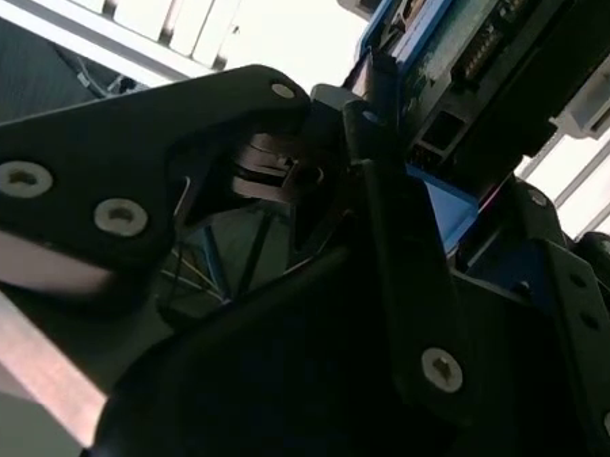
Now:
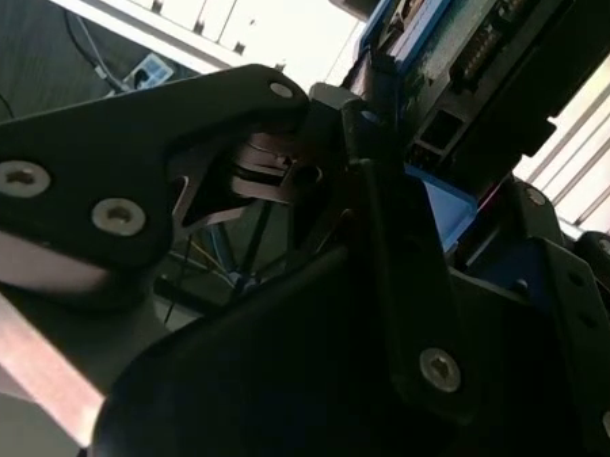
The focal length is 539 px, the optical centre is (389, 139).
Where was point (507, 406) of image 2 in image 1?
on the gripper
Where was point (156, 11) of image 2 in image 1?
[108, 16]
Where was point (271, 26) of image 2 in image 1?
[261, 37]
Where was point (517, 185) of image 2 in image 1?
on the gripper
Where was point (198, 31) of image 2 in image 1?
[165, 43]
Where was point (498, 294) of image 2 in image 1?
on the gripper
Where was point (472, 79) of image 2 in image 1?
moved
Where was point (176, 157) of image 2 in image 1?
on the gripper
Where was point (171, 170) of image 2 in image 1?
on the gripper
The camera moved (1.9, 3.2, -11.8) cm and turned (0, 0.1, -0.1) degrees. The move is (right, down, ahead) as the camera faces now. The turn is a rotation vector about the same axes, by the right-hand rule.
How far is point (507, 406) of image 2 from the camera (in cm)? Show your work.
Same point in image 1: it moves with the camera, so can't triangulate
Depth ~ 7.4 cm
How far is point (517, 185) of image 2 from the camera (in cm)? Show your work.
Same point in image 1: it moves with the camera, so can't triangulate
Depth ~ 13.2 cm
